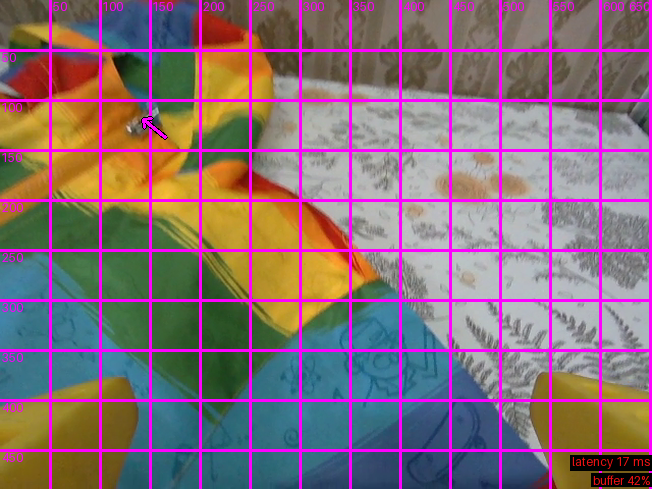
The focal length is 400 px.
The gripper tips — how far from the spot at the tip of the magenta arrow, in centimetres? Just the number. 26
